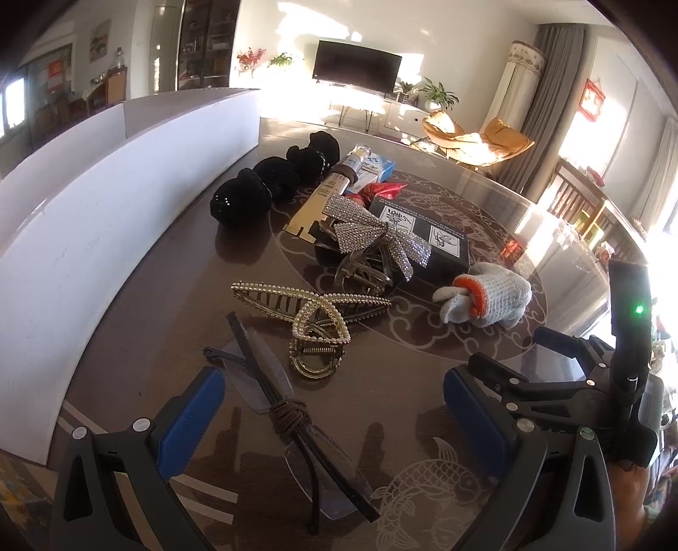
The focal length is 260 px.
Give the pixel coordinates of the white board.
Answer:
(85, 212)

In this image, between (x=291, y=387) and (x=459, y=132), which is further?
(x=459, y=132)

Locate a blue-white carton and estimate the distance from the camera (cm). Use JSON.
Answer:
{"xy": [377, 165], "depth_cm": 28.9}

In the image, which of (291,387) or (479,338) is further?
(479,338)

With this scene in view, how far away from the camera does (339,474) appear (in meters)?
0.101

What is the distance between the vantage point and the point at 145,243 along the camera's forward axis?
17.2 centimetres

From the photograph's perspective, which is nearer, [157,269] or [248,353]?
[248,353]

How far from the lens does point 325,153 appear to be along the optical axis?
0.290m

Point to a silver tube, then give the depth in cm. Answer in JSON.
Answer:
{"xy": [339, 178], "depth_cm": 23.2}

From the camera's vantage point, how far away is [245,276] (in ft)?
0.581

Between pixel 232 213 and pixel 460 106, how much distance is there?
3108 millimetres

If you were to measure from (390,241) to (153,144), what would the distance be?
198 mm

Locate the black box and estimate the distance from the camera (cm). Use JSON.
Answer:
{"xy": [428, 237], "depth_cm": 19.5}

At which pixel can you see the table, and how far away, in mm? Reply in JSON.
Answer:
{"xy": [170, 297], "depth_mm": 154}

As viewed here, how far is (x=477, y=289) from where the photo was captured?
0.164 m

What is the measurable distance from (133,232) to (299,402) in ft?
0.570

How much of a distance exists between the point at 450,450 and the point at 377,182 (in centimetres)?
27.0

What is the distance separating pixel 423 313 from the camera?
191 millimetres

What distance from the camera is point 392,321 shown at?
0.181 m

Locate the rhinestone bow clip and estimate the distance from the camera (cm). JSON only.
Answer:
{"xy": [373, 235], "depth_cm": 17.4}

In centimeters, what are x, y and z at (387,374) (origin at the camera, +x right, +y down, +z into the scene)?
(3.4, 5.0, 15.5)

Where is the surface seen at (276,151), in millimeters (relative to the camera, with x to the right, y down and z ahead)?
(-83, -212, 334)

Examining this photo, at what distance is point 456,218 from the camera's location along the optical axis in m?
0.311
